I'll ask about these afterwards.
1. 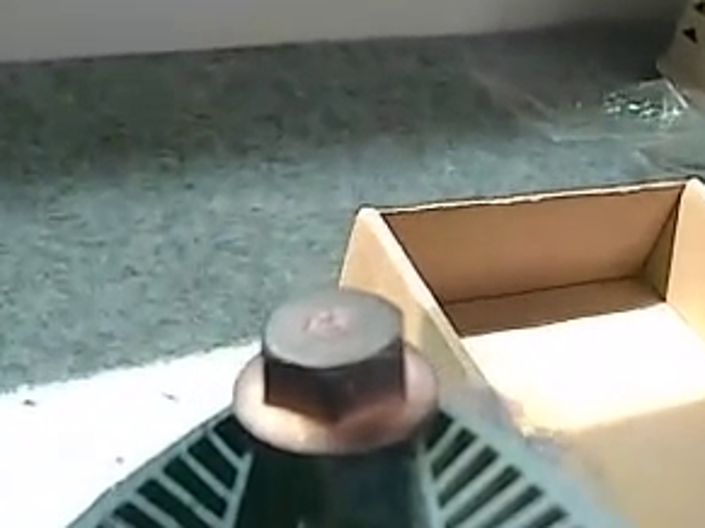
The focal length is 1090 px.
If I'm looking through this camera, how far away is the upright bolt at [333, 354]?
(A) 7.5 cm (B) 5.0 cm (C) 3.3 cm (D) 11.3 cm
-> D
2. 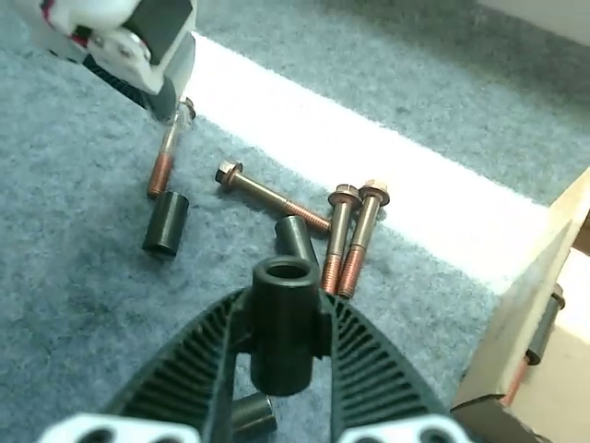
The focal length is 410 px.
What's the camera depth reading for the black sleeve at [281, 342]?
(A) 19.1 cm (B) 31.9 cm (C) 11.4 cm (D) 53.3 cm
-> C
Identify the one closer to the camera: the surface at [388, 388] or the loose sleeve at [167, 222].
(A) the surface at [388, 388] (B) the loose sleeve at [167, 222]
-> A
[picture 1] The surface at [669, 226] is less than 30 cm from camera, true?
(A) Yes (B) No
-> B
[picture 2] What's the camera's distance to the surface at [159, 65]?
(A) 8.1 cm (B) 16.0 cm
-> B
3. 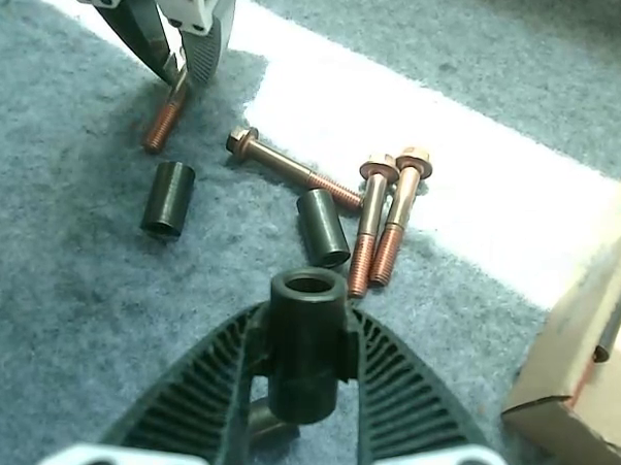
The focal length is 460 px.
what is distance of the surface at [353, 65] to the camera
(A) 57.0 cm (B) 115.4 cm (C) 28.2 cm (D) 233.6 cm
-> C
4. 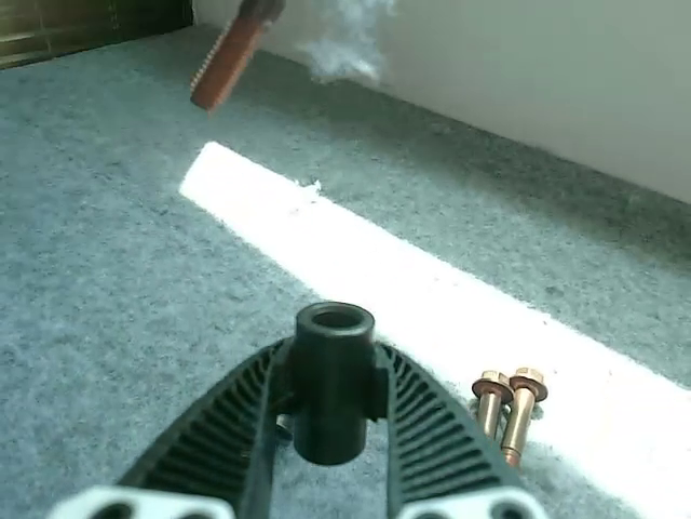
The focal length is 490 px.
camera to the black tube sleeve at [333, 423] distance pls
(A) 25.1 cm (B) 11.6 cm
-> B
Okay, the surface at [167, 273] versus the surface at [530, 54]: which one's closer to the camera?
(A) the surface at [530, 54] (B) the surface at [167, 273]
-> B
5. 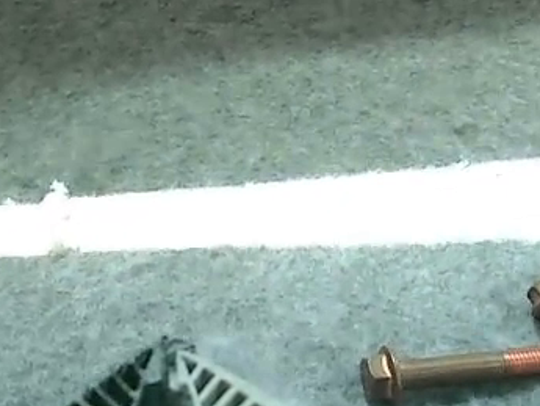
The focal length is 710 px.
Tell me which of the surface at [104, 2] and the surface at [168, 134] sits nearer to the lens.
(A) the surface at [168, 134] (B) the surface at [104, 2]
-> A
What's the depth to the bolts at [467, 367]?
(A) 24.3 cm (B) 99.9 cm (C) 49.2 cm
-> A
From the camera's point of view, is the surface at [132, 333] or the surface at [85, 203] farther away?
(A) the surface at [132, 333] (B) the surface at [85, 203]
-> B
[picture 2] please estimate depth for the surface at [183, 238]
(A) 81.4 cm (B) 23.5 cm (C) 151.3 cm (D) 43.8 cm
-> B
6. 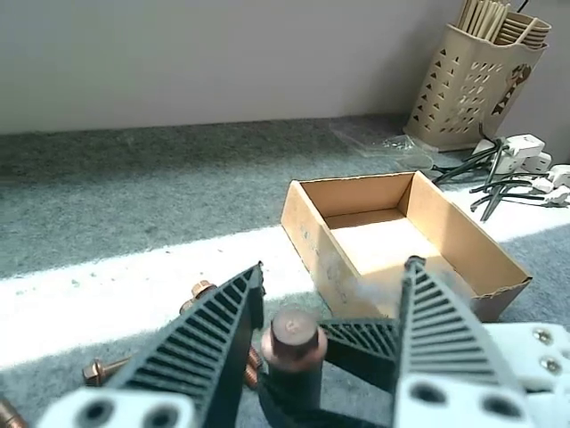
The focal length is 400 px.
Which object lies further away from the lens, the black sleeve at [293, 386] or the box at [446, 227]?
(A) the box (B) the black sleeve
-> A
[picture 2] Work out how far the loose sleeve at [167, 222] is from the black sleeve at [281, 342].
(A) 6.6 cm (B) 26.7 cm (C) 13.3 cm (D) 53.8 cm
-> C
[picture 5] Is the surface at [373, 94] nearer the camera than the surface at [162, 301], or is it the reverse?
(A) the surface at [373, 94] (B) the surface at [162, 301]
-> B
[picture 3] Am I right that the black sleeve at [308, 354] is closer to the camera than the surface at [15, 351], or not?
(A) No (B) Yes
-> B
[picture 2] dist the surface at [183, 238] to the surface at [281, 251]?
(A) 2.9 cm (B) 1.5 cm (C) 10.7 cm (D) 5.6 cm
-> D
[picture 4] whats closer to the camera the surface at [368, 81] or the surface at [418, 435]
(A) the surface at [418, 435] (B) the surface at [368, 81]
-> A
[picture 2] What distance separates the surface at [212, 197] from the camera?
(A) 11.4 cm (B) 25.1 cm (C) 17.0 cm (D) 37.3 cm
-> B
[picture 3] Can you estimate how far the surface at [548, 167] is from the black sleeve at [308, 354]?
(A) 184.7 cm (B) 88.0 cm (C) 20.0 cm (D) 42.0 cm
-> C
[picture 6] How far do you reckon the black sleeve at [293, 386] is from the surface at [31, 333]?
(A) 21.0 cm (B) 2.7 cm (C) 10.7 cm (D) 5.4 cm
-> A
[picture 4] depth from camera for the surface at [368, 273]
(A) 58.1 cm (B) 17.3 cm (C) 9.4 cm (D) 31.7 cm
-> D
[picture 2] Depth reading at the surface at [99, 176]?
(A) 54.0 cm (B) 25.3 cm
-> B
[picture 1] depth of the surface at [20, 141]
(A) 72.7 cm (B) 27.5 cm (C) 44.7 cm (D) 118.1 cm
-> C
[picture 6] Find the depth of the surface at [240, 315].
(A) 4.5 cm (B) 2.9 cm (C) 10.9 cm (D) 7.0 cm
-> C
